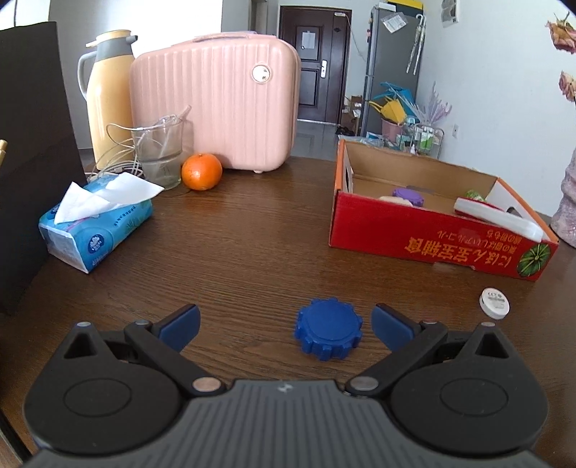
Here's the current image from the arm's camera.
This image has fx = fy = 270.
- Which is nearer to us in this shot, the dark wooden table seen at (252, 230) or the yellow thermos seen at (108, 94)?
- the dark wooden table
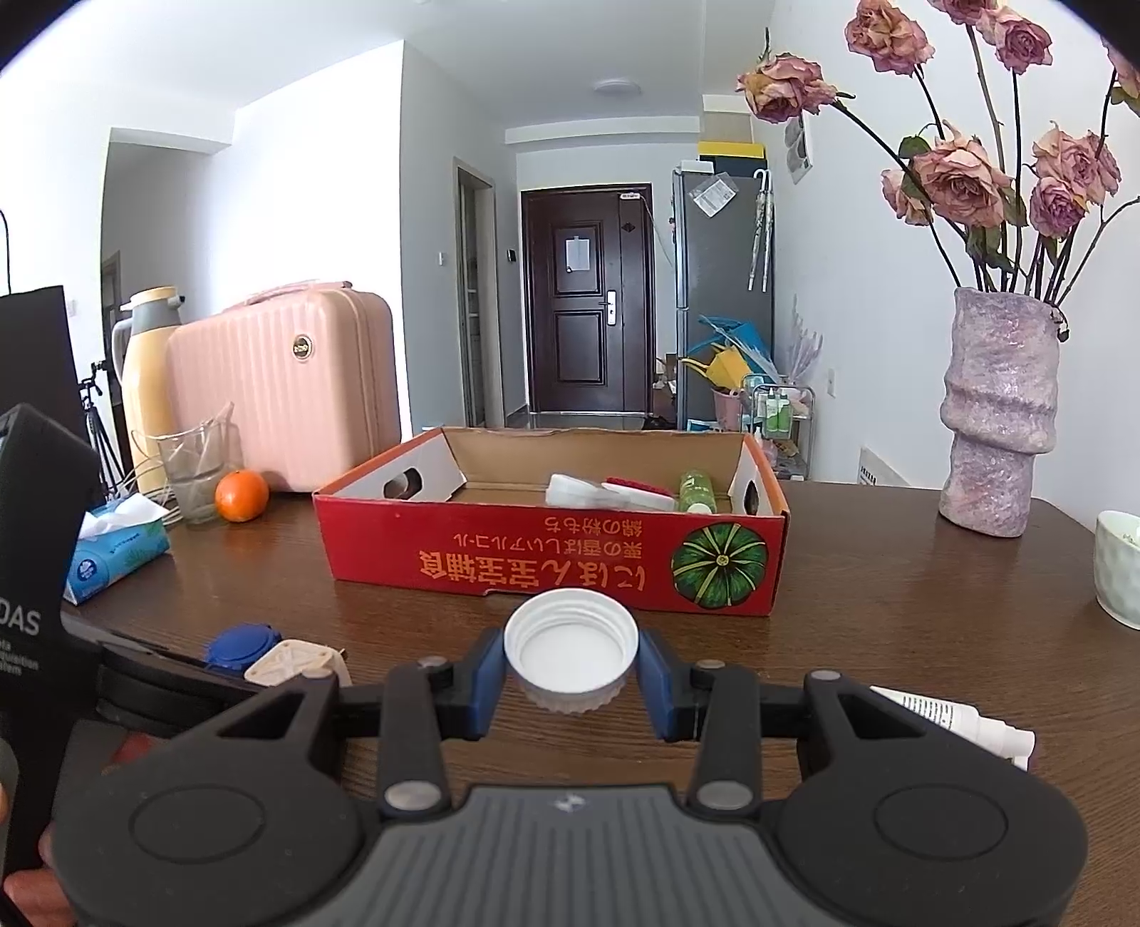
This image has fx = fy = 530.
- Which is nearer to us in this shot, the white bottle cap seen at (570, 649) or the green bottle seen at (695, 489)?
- the white bottle cap
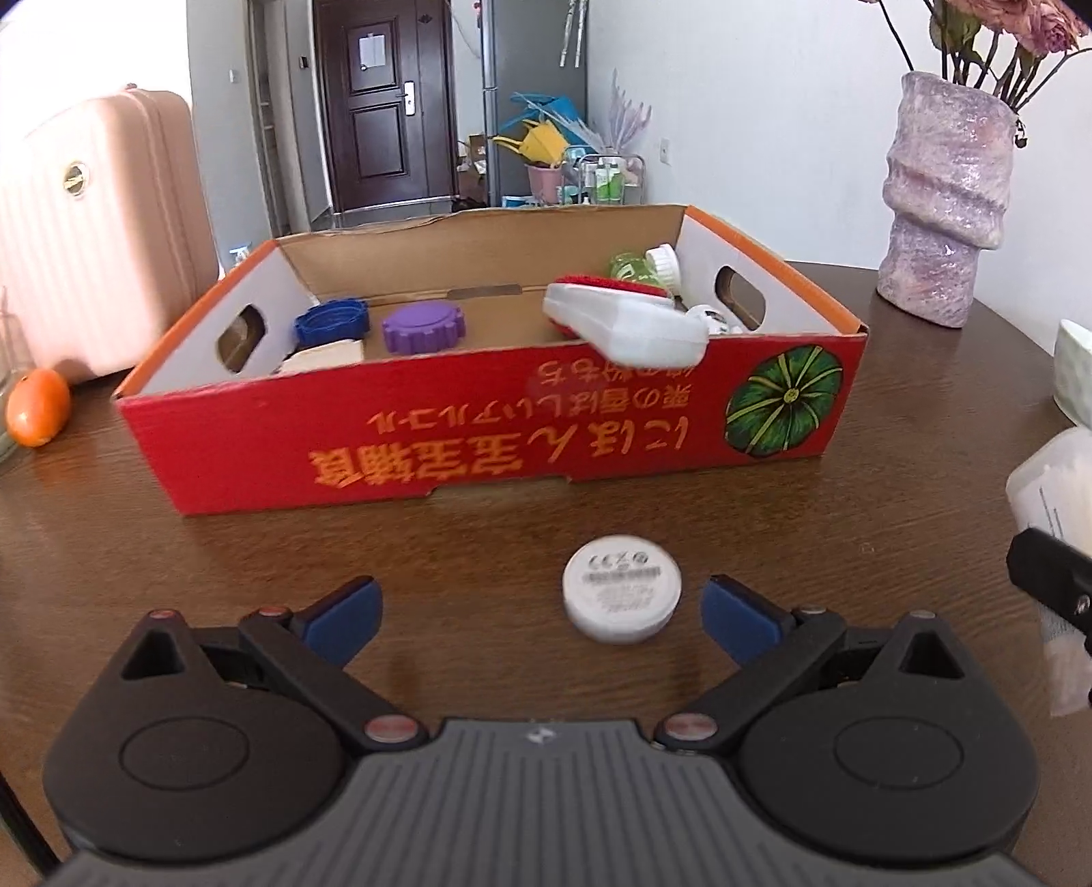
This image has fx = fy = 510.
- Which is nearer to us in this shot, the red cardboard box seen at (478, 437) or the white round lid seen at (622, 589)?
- the white round lid
